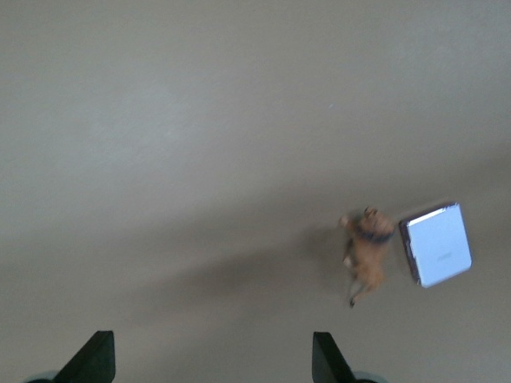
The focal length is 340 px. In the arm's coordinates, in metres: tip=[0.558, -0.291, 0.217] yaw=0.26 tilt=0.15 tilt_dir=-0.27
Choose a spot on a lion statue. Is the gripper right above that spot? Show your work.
Lion statue: pixel (365, 257)
Going straight down, the gripper lands at: (201, 236)
Offset right in the image: about 0.191 m
Offset up in the image: about -0.033 m
Image right, in the arm's axes = (cos(yaw), sin(yaw)) = (cos(0.26), sin(0.26)) = (0.966, 0.257)
Image up, in the arm's axes = (-sin(yaw), cos(yaw)) = (-0.257, 0.966)
Move = offset right * image right + offset up * image up = 0.191 * (0.966, 0.257) + (-0.033) * (-0.257, 0.966) = (0.193, 0.017) m
Goal = tip + move = (0.558, -0.291) + (0.193, 0.017) = (0.751, -0.274) m
Length of the move = sqrt(0.193^2 + 0.017^2) = 0.194 m
Lined up (within 0.02 m)? 0.194 >= 0.02, so no
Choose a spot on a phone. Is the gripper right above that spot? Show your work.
Phone: pixel (435, 244)
Going straight down, the gripper lands at: (201, 236)
Offset right in the image: about 0.284 m
Offset up in the image: about -0.023 m
Image right, in the arm's axes = (cos(yaw), sin(yaw)) = (cos(0.26), sin(0.26)) = (0.966, 0.257)
Image up, in the arm's axes = (-sin(yaw), cos(yaw)) = (-0.257, 0.966)
Move = offset right * image right + offset up * image up = 0.284 * (0.966, 0.257) + (-0.023) * (-0.257, 0.966) = (0.280, 0.051) m
Goal = tip + move = (0.558, -0.291) + (0.280, 0.051) = (0.838, -0.240) m
Length of the move = sqrt(0.280^2 + 0.051^2) = 0.285 m
Lined up (within 0.02 m)? 0.285 >= 0.02, so no
